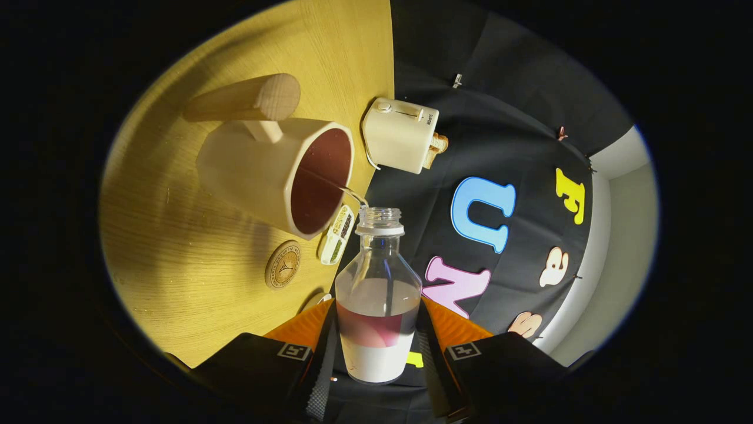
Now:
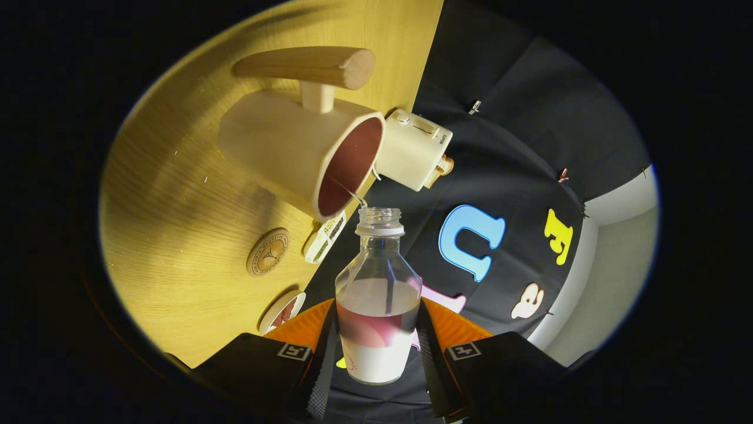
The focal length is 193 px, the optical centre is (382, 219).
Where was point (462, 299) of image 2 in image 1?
[486, 273]
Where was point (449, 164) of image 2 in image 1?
[443, 141]
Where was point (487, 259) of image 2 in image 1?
[504, 228]
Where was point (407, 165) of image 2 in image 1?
[401, 150]
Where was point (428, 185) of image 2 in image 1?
[427, 165]
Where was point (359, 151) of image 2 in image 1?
[334, 159]
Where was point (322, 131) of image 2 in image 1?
[277, 160]
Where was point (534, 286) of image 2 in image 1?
[557, 250]
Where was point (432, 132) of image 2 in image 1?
[417, 114]
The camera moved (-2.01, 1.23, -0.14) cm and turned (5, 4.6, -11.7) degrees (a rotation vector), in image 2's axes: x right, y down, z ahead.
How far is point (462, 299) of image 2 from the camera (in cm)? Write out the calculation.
Match in image 1: (486, 273)
Lens distortion: too large to triangulate
Estimated depth: about 69.2 cm
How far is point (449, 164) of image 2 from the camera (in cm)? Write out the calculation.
Match in image 1: (443, 141)
Lens distortion: too large to triangulate
Estimated depth: about 49.6 cm
